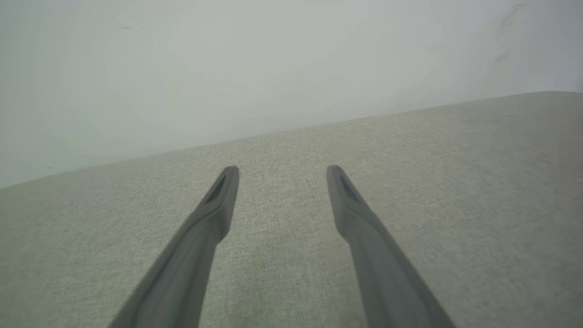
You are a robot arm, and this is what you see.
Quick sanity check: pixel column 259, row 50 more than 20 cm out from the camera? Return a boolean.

true

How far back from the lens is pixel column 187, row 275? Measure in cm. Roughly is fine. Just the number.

6

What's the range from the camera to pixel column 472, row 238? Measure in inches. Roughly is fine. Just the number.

6

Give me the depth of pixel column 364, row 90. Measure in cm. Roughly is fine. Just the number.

52

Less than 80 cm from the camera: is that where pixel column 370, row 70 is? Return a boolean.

true

